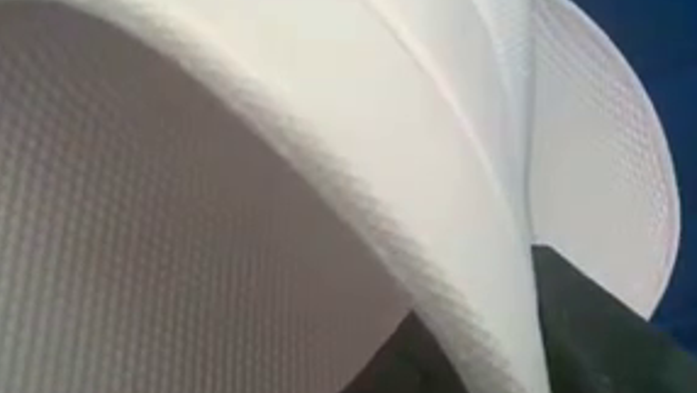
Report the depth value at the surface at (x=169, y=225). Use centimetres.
around 11.9 centimetres

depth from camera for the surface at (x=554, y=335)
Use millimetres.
around 78 millimetres

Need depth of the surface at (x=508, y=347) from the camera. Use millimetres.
around 71 millimetres

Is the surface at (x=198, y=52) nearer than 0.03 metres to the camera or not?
nope

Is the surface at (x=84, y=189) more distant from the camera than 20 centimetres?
nope

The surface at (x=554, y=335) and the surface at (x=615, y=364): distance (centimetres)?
around 0.9 centimetres

